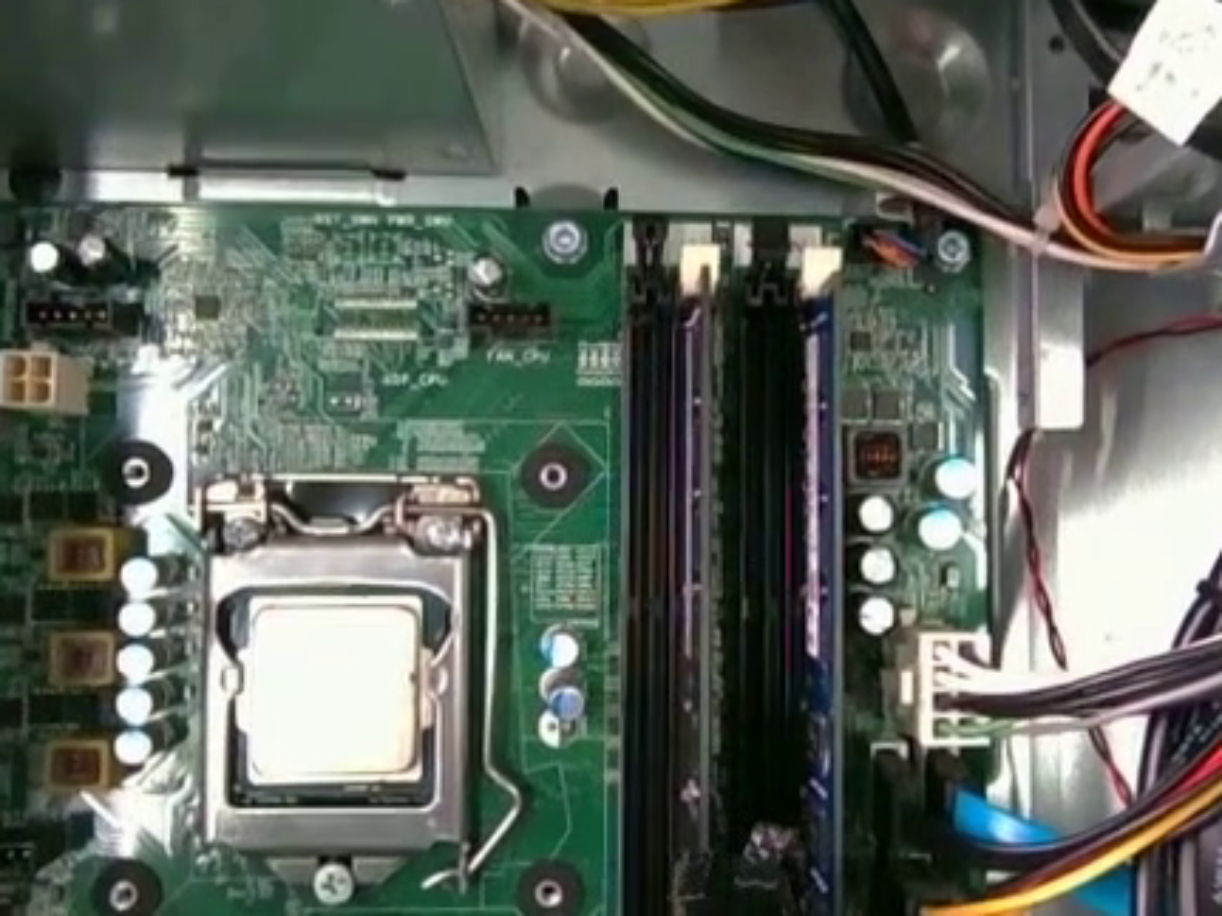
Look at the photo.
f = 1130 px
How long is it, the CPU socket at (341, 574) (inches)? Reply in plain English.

Tip to tip, the CPU socket at (341, 574) measures about 2.6 inches.

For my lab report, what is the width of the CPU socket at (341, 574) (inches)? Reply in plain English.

In reality, the CPU socket at (341, 574) is 1.8 inches wide.

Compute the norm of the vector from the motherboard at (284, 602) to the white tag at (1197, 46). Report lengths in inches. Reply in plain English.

The vector from the motherboard at (284, 602) to the white tag at (1197, 46) has a length of 6.5 inches.

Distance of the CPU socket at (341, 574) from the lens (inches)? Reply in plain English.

The z-distance from the camera to the CPU socket at (341, 574) is 7.8 inches.

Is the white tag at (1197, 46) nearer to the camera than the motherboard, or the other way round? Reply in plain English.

Of the motherboard and the white tag at (1197, 46), the one in front from the camera's view is the white tag.

